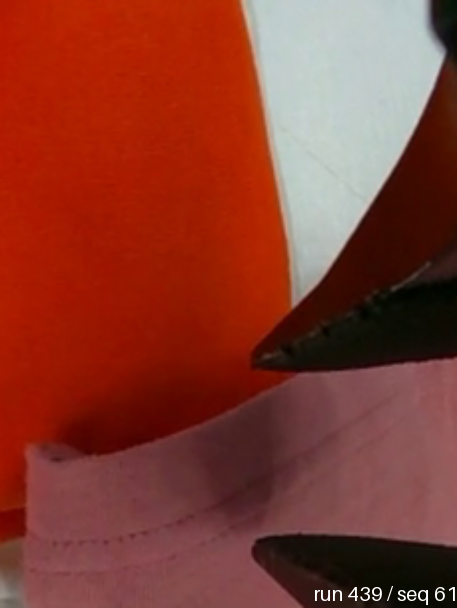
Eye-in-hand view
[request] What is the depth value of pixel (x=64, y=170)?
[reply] 165 mm.
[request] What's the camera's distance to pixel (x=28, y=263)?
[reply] 162 mm.
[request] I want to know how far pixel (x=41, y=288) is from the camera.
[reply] 162 mm.
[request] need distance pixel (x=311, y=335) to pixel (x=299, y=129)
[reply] 145 mm.
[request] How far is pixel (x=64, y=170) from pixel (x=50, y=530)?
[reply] 65 mm.
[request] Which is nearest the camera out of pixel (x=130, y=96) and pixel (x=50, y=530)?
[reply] Pixel (x=50, y=530).
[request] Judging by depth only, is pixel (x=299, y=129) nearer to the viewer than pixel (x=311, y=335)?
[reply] No.
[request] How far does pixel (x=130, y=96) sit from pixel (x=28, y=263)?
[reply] 36 mm.
